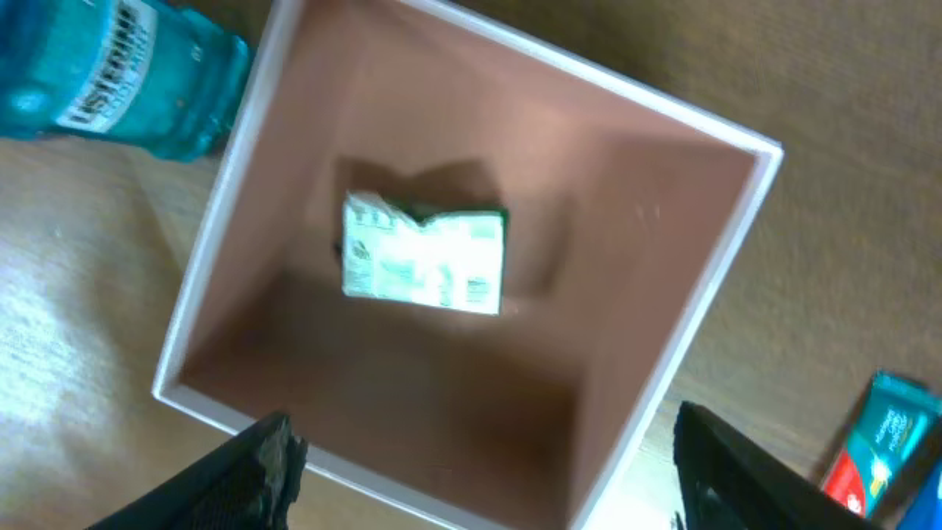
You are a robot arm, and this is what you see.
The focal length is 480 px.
Measured at the fingertips, my distance to the container located at (x=473, y=414) is 0.203 metres.
The separation between the fingertips and the toothpaste tube located at (x=901, y=412) measures 0.298 metres.
Measured along the approach axis, the fingertips are short of the teal bottle by 0.137 metres.
In my own camera frame, to point at the teal bottle I have to go up.
To bring the tool in line with the teal bottle, nudge it left.
